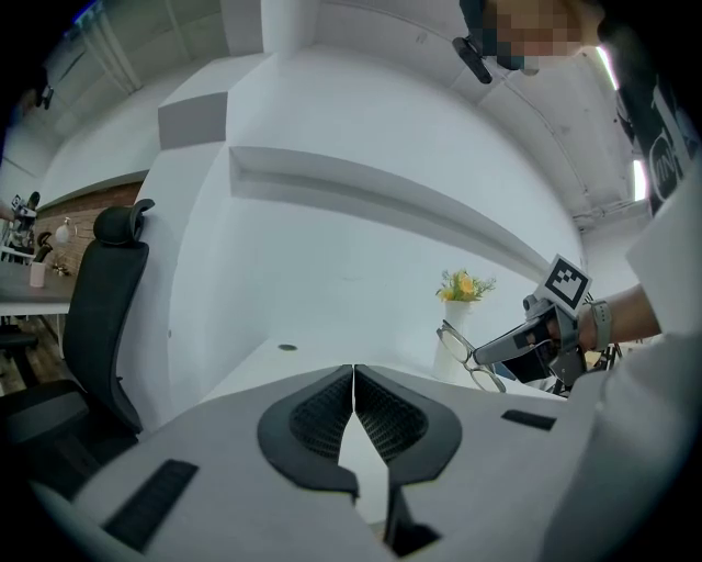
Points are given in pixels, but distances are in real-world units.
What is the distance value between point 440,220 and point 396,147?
1.471 feet

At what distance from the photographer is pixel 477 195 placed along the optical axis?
709 millimetres

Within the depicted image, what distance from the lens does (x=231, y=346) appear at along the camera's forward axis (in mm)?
578

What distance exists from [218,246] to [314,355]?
606 mm

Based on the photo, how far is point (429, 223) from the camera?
0.814 meters

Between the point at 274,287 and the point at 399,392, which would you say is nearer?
the point at 399,392

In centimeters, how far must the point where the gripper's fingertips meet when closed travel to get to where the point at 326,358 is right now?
46.7

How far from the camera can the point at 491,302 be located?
0.884 meters

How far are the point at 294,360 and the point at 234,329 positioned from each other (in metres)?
0.347

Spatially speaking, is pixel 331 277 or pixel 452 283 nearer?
pixel 452 283

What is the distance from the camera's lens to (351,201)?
73.3cm

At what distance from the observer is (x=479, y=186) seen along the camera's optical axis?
72.1 cm

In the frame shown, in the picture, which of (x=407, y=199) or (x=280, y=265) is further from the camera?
(x=407, y=199)

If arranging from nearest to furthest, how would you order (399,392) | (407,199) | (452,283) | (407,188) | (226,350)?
(399,392) < (452,283) < (226,350) < (407,188) < (407,199)

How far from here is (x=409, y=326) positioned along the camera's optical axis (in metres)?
0.746

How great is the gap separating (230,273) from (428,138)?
1.166 meters

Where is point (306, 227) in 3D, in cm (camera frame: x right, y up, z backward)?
(-19.6, 22.9, -68.3)

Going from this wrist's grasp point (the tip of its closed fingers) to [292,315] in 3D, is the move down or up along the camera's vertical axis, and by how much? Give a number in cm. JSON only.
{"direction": "down", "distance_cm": 8.9}

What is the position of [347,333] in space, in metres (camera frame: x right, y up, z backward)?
(-0.020, -0.223, -0.683)

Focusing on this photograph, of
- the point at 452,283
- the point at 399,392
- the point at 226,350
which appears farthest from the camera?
the point at 226,350

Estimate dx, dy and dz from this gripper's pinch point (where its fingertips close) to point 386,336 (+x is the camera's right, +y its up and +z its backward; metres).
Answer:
(0.149, -0.199, -0.608)

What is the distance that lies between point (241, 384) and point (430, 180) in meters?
0.961

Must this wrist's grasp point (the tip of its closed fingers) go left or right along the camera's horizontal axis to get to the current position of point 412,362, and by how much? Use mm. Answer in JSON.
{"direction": "right", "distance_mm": 227}

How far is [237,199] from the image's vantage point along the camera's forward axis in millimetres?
627

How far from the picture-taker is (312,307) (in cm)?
66.3

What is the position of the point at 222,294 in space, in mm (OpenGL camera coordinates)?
(-542, -59, -588)

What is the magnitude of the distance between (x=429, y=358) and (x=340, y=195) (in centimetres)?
91.2
